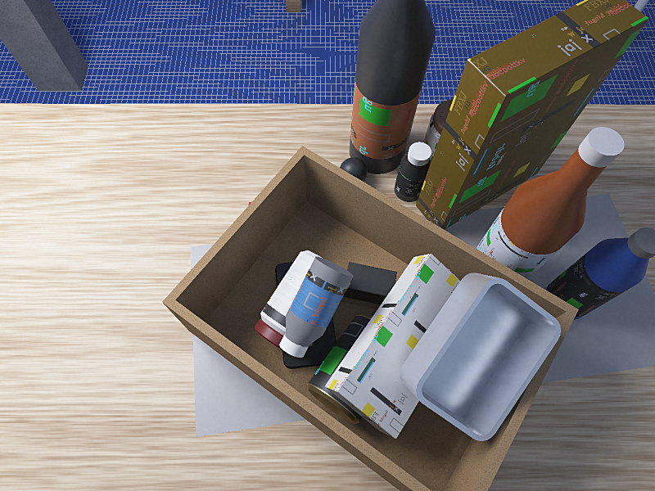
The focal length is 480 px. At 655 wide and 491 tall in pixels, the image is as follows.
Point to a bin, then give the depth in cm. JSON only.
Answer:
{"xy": [480, 354], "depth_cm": 53.1}

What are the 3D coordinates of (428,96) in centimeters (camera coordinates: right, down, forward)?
(33.4, -49.4, 159.8)

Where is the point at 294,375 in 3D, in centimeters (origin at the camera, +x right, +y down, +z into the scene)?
(-4.2, 16.5, 61.6)

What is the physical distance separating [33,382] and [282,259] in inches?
13.84

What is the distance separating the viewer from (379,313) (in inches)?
21.76

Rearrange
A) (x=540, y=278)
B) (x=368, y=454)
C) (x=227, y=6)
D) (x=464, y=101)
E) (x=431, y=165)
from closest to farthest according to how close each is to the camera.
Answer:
(x=368, y=454) → (x=464, y=101) → (x=431, y=165) → (x=540, y=278) → (x=227, y=6)

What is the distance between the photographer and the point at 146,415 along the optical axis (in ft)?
1.96

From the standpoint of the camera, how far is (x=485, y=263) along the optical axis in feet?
1.83

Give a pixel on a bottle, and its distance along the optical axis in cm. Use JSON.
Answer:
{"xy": [313, 305], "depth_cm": 51.2}

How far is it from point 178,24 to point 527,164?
1484 millimetres

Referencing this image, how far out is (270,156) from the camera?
762 mm

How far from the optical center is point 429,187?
0.66m

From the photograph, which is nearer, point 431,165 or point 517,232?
point 517,232

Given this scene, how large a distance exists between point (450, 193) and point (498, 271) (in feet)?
0.40

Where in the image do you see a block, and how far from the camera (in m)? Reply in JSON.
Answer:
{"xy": [369, 283], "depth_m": 0.629}

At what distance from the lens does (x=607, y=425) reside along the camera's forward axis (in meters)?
0.60

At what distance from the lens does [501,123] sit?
1.631 ft

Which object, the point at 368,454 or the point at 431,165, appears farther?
the point at 431,165

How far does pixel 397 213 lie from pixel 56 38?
4.446 ft

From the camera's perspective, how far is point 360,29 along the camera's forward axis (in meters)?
0.56
